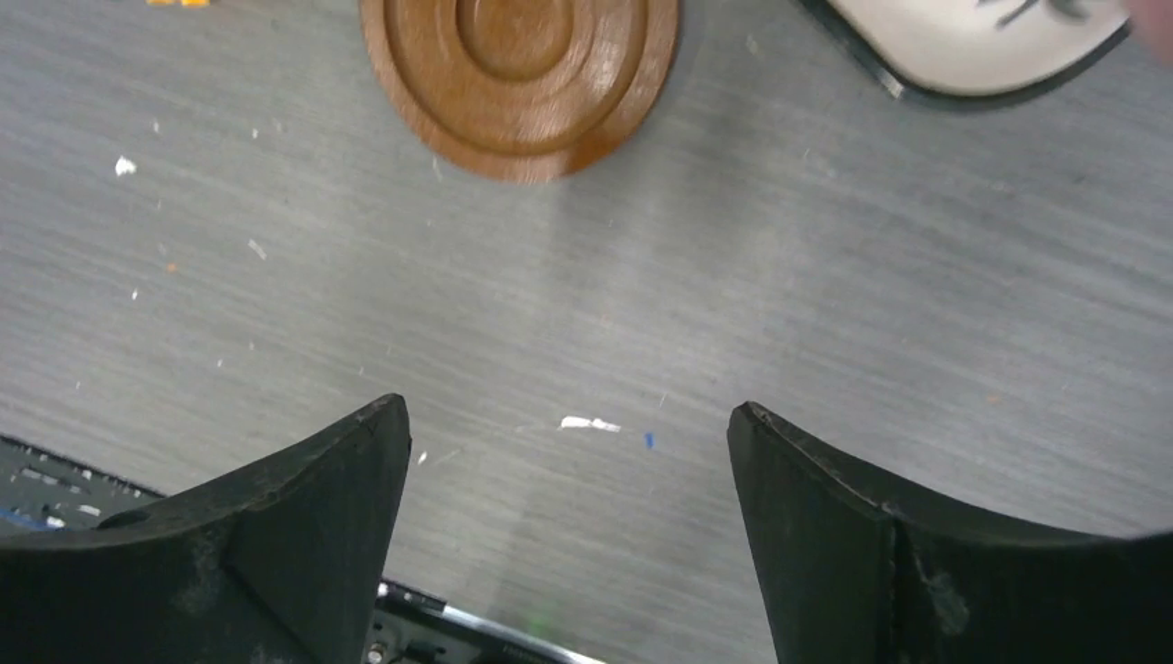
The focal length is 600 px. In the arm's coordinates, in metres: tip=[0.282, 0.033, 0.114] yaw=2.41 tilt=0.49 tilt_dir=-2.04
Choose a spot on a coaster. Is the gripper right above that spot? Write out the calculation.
Coaster: at (523, 79)
Spot straight below the gripper: (607, 282)
Error right in the picture: about -0.029 m
Error up in the picture: about 0.077 m
Picture right, in the arm's axes = (cos(yaw), sin(yaw)) = (cos(2.41), sin(2.41)) = (-0.744, 0.668)
Picture up, in the arm's axes = (-sin(yaw), cos(yaw)) = (-0.668, -0.744)
Move = error right * picture right + error up * picture up = -0.029 * (-0.744, 0.668) + 0.077 * (-0.668, -0.744) = (-0.030, -0.077) m
Target = tip + move = (0.282, 0.033) + (-0.030, -0.077) = (0.252, -0.044) m
Length of the move = sqrt((-0.030)^2 + (-0.077)^2) = 0.083 m
Lined up (within 0.02 m)? 0.083 >= 0.02, so no
